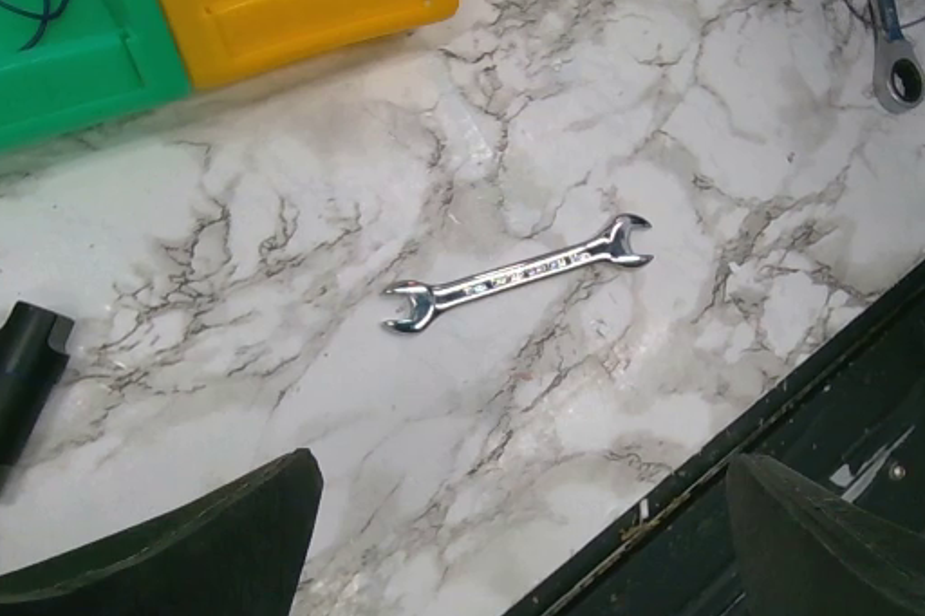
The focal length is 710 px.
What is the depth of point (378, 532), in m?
0.321
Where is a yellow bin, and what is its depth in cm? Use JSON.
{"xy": [246, 15], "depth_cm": 26.5}
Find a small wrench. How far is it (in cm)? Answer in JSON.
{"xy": [430, 302], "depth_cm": 33.1}
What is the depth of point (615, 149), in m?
0.378
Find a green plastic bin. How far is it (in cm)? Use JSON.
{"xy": [105, 60], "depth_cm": 24.7}
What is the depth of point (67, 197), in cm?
27.7
